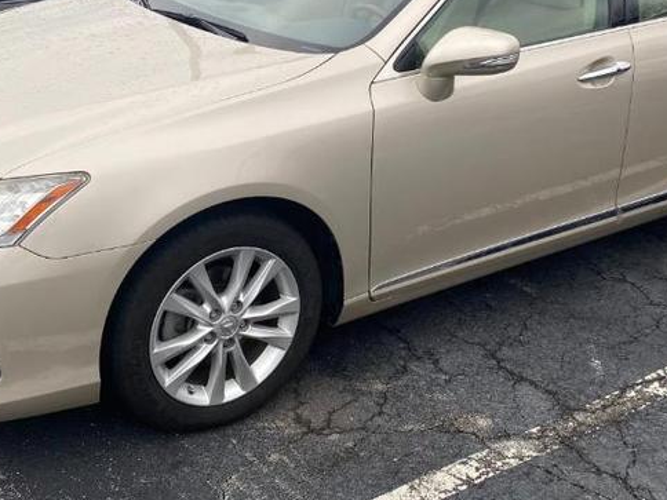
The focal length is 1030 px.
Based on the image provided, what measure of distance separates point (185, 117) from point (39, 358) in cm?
79

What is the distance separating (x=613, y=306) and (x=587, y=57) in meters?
1.03

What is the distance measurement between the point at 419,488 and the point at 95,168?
1297 mm

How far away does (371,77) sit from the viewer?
3273 millimetres

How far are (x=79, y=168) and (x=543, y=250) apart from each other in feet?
6.25

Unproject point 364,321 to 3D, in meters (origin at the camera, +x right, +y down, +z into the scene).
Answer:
(0.12, 0.27, 3.98)

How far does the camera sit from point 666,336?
12.9 ft

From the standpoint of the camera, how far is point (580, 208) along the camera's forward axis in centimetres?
397

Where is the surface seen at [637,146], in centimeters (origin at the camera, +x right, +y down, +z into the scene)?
(120, -41, 403)

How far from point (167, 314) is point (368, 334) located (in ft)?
3.56

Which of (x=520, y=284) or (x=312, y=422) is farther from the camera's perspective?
(x=520, y=284)

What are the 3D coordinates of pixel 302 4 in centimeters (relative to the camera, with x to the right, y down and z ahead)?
(-11, -90, 372)

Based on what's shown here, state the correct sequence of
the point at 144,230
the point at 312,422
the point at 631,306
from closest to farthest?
the point at 144,230 < the point at 312,422 < the point at 631,306

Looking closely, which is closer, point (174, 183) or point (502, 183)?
point (174, 183)

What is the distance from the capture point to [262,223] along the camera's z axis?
10.1ft

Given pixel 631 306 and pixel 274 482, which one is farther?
pixel 631 306

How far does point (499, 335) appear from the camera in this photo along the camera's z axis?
3903 mm

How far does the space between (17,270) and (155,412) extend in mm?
652

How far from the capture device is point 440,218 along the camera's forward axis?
350 centimetres

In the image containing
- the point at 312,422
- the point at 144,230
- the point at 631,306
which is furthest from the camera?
the point at 631,306

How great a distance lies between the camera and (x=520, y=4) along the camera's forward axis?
3724 mm

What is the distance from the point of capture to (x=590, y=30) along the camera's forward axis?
3.84 metres

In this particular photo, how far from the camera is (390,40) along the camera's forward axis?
3.37 m
